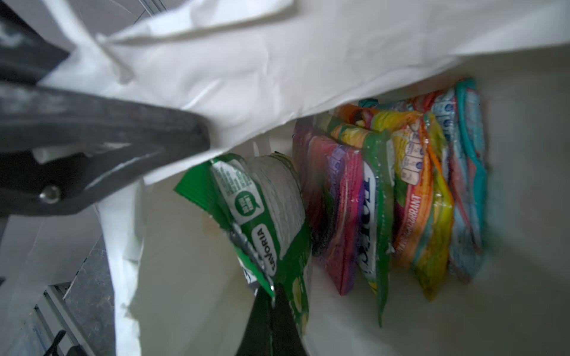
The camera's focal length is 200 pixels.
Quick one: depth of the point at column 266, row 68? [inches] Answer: approx. 2.4 inches
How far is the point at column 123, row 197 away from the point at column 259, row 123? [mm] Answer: approx. 67 millimeters
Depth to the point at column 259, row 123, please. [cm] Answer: approx. 7.6 centimeters
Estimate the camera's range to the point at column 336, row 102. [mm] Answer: approx. 77 millimeters
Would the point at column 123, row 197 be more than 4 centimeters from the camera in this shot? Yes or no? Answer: yes
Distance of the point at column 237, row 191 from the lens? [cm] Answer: approx. 8.7 centimeters
